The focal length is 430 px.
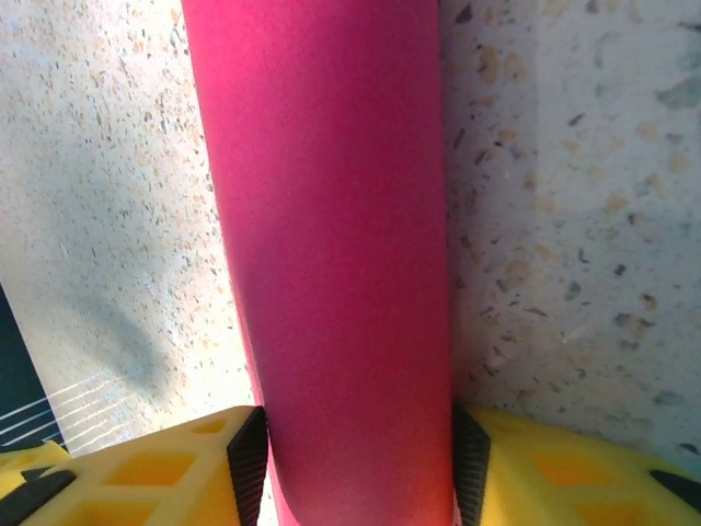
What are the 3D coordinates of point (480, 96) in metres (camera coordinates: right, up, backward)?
(0.021, 0.028, -0.069)

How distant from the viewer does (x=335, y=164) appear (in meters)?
0.061

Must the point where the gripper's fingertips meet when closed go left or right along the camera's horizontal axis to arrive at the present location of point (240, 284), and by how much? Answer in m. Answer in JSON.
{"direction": "left", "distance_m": 0.022}

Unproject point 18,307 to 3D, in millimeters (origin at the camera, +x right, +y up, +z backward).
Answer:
(-374, -45, -475)

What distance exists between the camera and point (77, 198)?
221mm

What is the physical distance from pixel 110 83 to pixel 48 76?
0.219ft

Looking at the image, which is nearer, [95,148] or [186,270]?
[186,270]

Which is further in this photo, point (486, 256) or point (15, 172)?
point (15, 172)

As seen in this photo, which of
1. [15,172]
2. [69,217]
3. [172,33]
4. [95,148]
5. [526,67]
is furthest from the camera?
[15,172]

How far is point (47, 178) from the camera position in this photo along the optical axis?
0.805 feet

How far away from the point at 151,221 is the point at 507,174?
0.468ft

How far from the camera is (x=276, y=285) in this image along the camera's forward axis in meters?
0.070

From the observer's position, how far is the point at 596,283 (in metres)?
0.066

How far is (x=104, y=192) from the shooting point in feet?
0.630

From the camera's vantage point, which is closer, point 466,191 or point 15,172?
point 466,191

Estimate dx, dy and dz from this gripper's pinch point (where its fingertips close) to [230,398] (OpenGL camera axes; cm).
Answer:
(-4.9, -1.7, -7.6)

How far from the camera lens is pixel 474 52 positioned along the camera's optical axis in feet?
0.221

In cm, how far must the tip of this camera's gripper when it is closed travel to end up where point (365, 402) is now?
2.4

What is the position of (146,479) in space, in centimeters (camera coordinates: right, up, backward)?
(-3.4, -3.5, -7.0)

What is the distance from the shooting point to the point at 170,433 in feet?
0.248

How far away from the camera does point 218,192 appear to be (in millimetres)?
76

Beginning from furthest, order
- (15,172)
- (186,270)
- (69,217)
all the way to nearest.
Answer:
(15,172), (69,217), (186,270)

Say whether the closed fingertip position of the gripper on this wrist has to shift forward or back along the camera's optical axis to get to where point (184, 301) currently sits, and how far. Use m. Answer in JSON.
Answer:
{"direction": "forward", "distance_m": 0.077}

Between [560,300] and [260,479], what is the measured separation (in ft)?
0.236

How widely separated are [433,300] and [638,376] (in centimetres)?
3.3

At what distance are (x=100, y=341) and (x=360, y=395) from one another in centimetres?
26.8

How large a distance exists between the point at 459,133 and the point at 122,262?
7.31 inches
